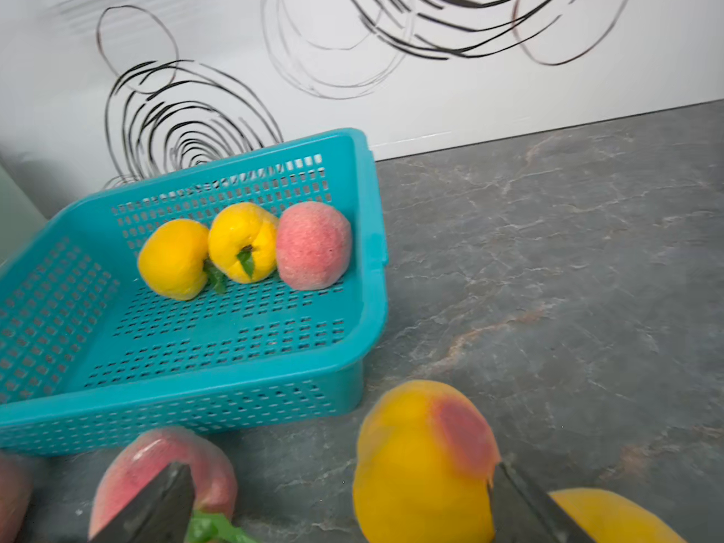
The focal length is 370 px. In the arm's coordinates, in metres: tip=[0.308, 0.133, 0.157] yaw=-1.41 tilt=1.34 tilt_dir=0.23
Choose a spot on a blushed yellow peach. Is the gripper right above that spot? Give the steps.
Blushed yellow peach: at (420, 470)
Spot straight below the gripper: (414, 539)
Gap right in the image ≈ 0.007 m
Gap up in the image ≈ 0.020 m
Image right, in the arm's axes = (cos(yaw), sin(yaw)) = (cos(-1.41), sin(-1.41)) = (0.160, -0.987)
Image up, in the arm's axes = (-sin(yaw), cos(yaw)) = (0.987, 0.160)
Move = gap right × image right + gap up × image up = 0.007 × (0.160, -0.987) + 0.020 × (0.987, 0.160) = (0.021, -0.004) m
New position = tip + move = (0.308, 0.133) + (0.021, -0.004) = (0.329, 0.129) m
Length of the move = √(0.021² + (-0.004)²) = 0.021 m
Lined up (within 0.02 m)? 0.021 ≥ 0.02, so no
